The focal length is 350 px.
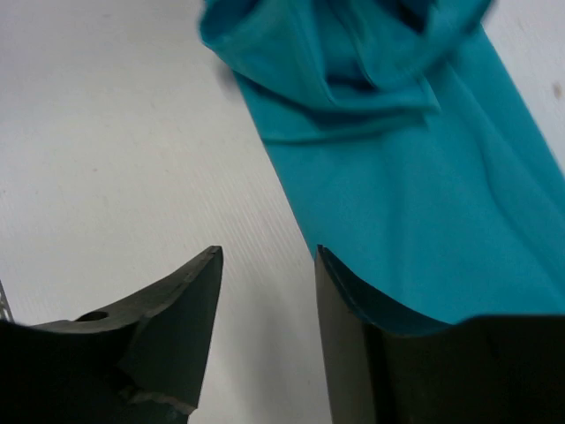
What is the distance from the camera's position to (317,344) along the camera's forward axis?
259 mm

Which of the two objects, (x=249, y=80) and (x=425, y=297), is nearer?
(x=425, y=297)

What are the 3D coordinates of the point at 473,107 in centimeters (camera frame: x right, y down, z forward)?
(13.4, -7.7, 24.0)

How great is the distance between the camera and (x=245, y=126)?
28.3cm

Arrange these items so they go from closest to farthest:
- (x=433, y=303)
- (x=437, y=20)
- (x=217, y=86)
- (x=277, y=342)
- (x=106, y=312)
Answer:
(x=106, y=312)
(x=437, y=20)
(x=433, y=303)
(x=277, y=342)
(x=217, y=86)

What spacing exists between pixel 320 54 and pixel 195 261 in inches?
7.18

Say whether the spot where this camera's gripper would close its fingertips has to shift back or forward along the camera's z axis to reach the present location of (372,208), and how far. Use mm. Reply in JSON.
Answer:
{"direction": "forward", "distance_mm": 103}

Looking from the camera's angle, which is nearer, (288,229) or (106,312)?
(106,312)

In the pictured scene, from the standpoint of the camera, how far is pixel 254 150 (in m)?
0.280

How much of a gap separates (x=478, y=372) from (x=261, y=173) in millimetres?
251

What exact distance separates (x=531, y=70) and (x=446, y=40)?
82 millimetres

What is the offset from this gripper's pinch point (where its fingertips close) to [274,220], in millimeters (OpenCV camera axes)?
(-1, -14, 123)

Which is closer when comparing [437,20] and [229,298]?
[437,20]

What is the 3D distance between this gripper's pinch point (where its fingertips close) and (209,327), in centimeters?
3.9

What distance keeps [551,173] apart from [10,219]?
1.480 feet

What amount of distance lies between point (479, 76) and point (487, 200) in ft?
0.287

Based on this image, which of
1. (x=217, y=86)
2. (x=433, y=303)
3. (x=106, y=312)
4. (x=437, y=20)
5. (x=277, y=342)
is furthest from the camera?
(x=217, y=86)

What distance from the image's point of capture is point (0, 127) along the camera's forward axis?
0.336m

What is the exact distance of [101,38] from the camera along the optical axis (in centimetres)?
31.9

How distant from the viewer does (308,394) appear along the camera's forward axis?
10.14 inches

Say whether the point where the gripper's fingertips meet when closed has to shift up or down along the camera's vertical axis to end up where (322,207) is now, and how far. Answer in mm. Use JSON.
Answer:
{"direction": "up", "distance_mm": 24}

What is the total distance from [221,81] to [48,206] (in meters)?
0.198

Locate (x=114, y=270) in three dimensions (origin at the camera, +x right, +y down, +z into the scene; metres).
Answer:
(-0.146, 0.046, 0.299)

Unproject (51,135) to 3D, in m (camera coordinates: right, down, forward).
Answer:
(-0.218, -0.077, 0.323)

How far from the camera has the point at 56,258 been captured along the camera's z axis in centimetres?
31.2

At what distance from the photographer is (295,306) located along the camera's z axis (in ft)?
0.867

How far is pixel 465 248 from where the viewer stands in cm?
23.3
